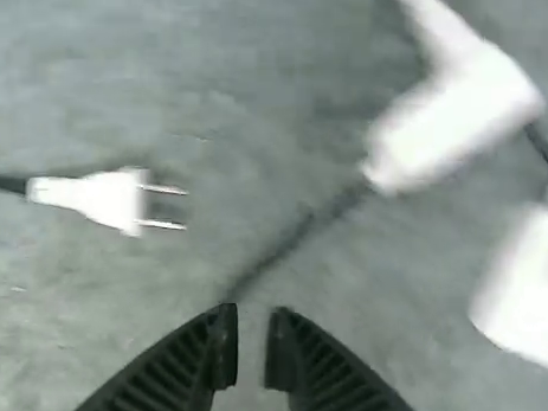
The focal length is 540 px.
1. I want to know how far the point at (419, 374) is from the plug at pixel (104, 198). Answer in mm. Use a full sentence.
The direct distance between the point at (419, 374) and the plug at pixel (104, 198) works out to 133 mm.
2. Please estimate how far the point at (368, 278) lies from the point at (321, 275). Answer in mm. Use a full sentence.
From the point at (368, 278) to the point at (321, 275) it is 18 mm.
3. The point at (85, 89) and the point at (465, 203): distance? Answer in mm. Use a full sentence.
The point at (85, 89) and the point at (465, 203) are 142 mm apart.
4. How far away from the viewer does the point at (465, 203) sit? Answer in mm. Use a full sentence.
The distance from the camera to the point at (465, 203) is 195 mm.
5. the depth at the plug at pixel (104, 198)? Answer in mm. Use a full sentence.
From the lens, the plug at pixel (104, 198) is about 189 mm away.
